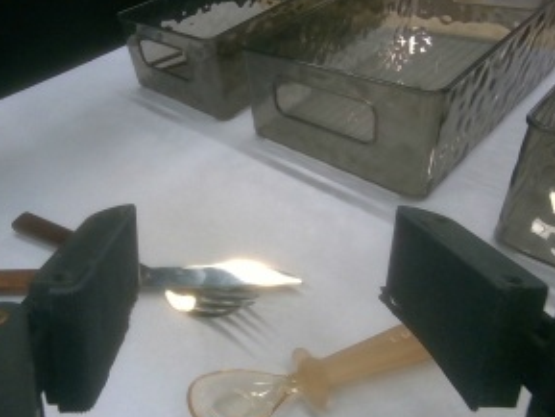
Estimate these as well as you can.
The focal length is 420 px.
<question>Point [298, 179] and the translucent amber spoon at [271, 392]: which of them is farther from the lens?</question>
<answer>point [298, 179]</answer>
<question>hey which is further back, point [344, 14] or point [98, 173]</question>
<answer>point [344, 14]</answer>
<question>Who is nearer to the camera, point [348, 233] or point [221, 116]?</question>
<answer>point [348, 233]</answer>
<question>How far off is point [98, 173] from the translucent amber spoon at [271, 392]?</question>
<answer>~234 mm</answer>
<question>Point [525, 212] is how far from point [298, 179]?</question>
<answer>~137 mm</answer>
